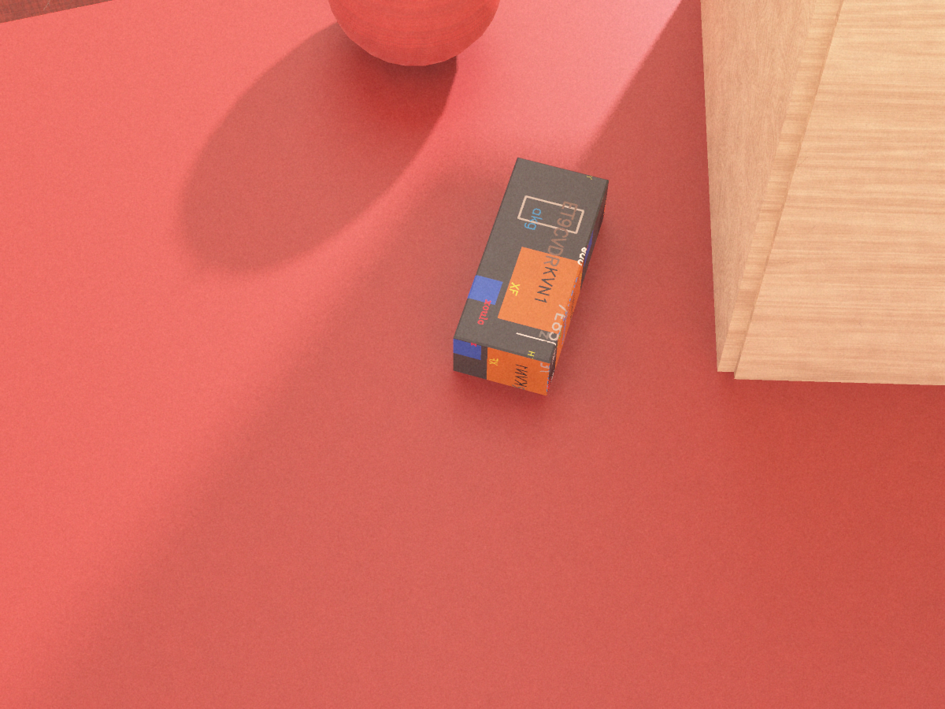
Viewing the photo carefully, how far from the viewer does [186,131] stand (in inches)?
32.58

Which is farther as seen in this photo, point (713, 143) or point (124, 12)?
point (124, 12)

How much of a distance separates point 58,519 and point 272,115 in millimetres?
221

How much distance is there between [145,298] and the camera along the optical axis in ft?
2.567

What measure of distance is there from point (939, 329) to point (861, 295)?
0.044m

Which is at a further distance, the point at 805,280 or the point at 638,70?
the point at 638,70

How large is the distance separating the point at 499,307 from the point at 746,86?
0.451 ft

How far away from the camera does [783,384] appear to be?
2.508 ft

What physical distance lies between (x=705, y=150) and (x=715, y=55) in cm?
4.5

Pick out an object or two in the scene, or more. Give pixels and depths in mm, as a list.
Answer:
- box (530, 276): 755 mm

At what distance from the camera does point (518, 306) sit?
2.453 ft

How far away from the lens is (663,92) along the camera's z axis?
842mm

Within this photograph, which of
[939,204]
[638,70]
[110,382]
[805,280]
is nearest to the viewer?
[939,204]

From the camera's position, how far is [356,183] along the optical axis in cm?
81.4

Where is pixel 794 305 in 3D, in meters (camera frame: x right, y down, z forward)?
(0.129, -0.020, 0.711)

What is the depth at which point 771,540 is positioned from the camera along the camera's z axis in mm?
729

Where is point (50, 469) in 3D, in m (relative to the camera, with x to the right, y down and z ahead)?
(-0.176, 0.048, 0.741)

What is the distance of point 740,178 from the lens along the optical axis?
0.715 metres
